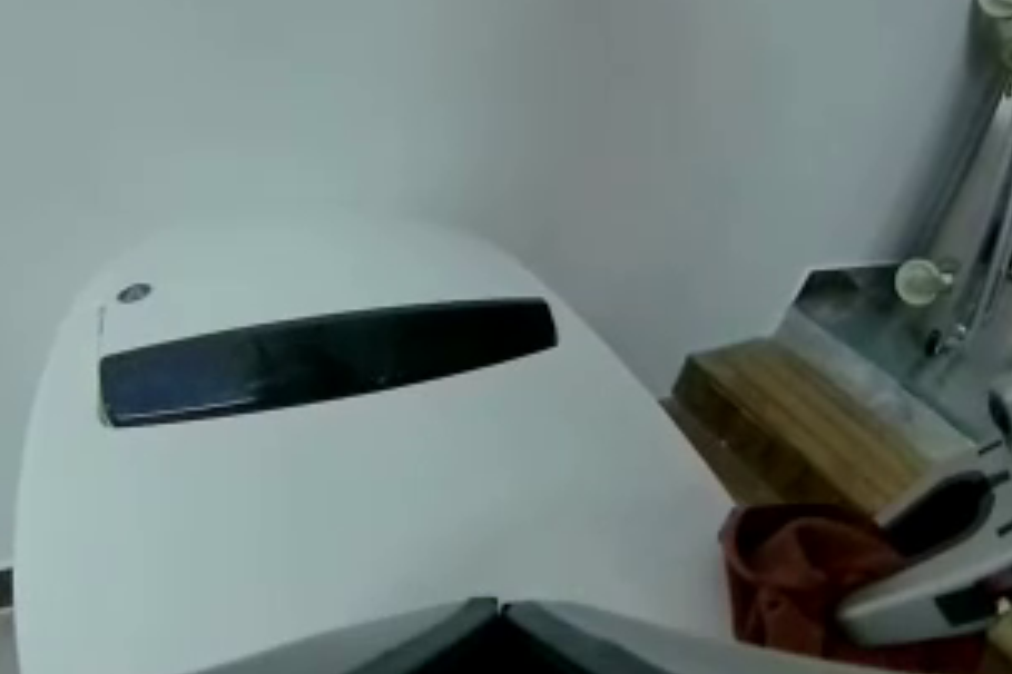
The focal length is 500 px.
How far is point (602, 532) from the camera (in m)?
0.269
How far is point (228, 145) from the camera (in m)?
0.375
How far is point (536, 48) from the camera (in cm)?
45.8
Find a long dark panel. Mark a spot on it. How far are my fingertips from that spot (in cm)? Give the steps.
Where the fingertips would meet: pixel (534, 596), depth: about 11.0 cm
Long dark panel: pixel (322, 358), depth: about 27.9 cm
Forward = object depth - fingertip depth = 27.9 - 11.0 = 16.9 cm
Right of the fingertips: about -11.0 cm
Down from the fingertips: about -5.7 cm
Total distance = sqrt(forward^2 + right^2 + down^2) = sqrt(16.9^2 + (-11.0)^2 + (-5.7)^2) = 21.0 cm
